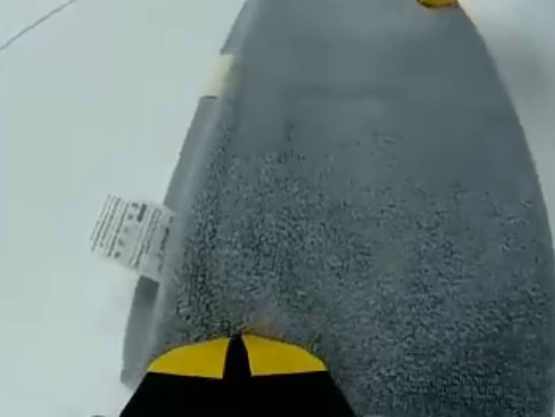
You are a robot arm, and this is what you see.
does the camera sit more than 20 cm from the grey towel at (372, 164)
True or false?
false
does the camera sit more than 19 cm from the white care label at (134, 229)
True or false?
false
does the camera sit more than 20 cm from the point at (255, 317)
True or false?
false
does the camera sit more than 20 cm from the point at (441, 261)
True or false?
false
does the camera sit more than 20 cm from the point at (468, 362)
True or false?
false
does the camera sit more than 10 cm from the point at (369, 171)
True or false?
true
